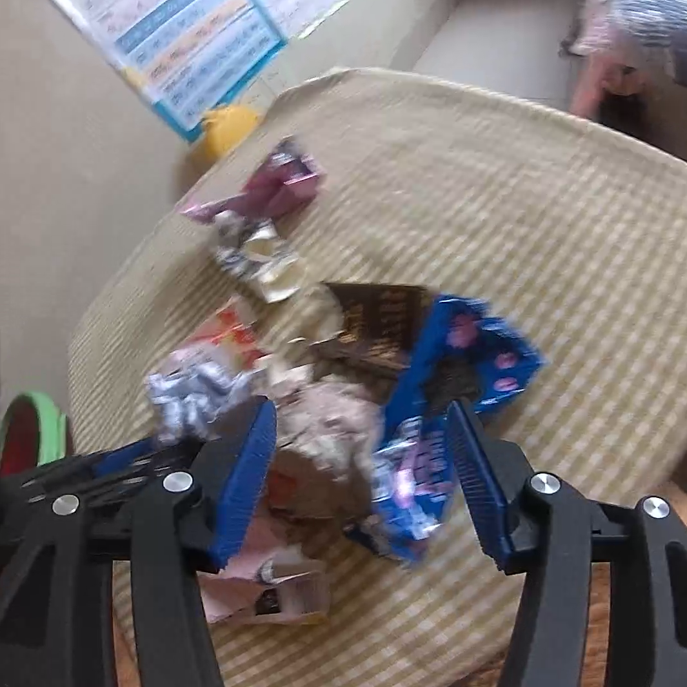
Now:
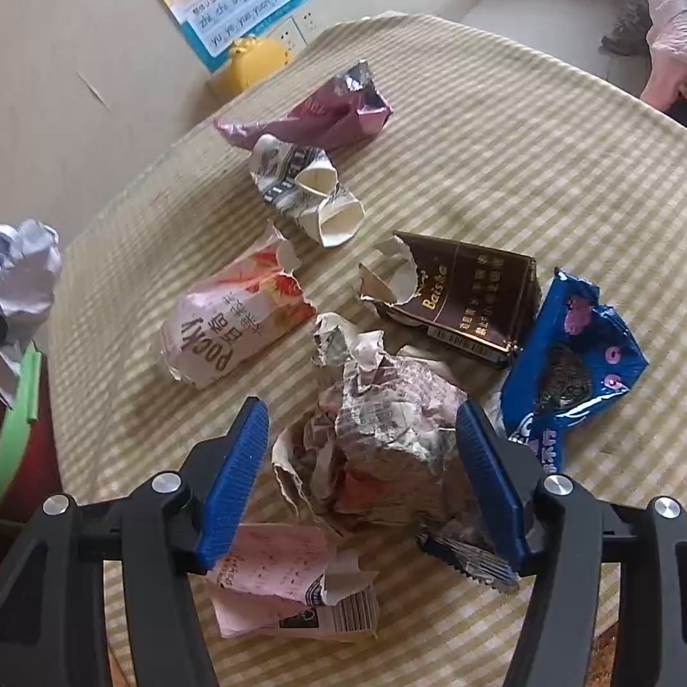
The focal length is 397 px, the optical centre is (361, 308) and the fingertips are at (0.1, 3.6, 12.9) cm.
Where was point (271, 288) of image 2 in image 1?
[229, 340]
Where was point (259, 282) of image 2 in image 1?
[222, 336]
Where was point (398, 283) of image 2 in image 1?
[329, 324]
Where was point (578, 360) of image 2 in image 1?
[471, 369]
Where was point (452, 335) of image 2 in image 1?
[366, 361]
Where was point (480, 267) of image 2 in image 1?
[384, 301]
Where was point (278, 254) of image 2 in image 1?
[238, 312]
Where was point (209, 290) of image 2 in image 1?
[187, 346]
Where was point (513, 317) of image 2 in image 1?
[413, 339]
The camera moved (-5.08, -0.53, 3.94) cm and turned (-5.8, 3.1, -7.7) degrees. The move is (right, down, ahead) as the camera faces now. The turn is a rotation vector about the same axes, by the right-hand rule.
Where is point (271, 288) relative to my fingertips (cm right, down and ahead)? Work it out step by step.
Same point in image 1: (229, 340)
Lens distortion: small
With the camera's turn undone = (229, 340) rotated by (5.8, -3.1, 7.7) degrees = (204, 280)
Disparity in x = 204 − 271 = -67 px
Pixels from centre = 204 − 361 = -157 px
Depth = (focal length × move right − pixels from centre × move ahead) ÷ disparity = (397 × (-5.08) − (-157) × 3.94) ÷ (-67) = (-2016.76 − (-618.58)) ÷ (-67) = -1398.18 ÷ (-67) = 20.9 cm
Right of the camera = (x − centre x) × depth ÷ focal length = (271 − 361) × 20.9 ÷ 397 = -4.7 cm
Down from the camera = (y − centre y) × depth ÷ focal length = (288 − 308) × 20.9 ÷ 397 = -1.1 cm
From the fingertips = (right, down, depth) − fingertips = (-4.7, -1.1, 20.9) − (0.1, 3.6, 12.9) = (-4.8, -4.7, 8.0) cm
Between the fingers? no
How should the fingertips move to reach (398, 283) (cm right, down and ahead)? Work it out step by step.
Same point in image 1: (329, 324)
Lens distortion: small
With the camera's turn undone = (329, 324) rotated by (5.8, -3.1, 7.7) degrees = (308, 278)
Disparity in x = 308 − 398 = -90 px
Pixels from centre = 308 − 361 = -53 px
Depth = (focal length × move right − pixels from centre × move ahead) ÷ disparity = (397 × (-5.08) − (-53) × 3.94) ÷ (-90) = (-2016.76 − (-208.82)) ÷ (-90) = -1807.94 ÷ (-90) = 20.1 cm
Right of the camera = (x − centre x) × depth ÷ focal length = (398 − 361) × 20.1 ÷ 397 = 1.9 cm
Down from the camera = (y − centre y) × depth ÷ focal length = (283 − 308) × 20.1 ÷ 397 = -1.3 cm
From the fingertips = (right, down, depth) − fingertips = (1.9, -1.3, 20.1) − (0.1, 3.6, 12.9) = (1.8, -4.9, 7.2) cm
Between the fingers? no
